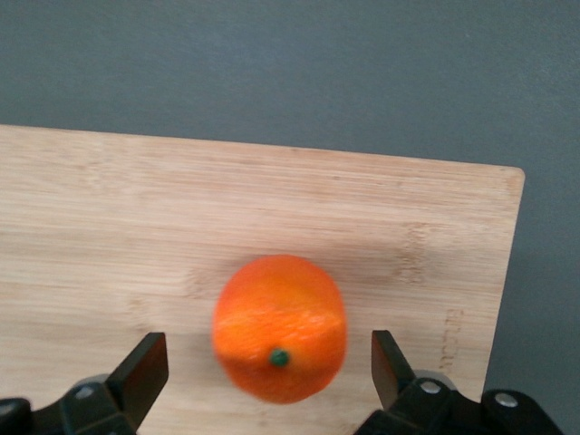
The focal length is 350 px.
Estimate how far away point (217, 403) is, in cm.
22.0
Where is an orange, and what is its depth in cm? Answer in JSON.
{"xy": [278, 328], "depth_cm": 14.8}
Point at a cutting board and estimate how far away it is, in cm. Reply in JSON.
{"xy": [128, 230], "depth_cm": 20.1}
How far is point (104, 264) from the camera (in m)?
0.205
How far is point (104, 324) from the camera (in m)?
0.212
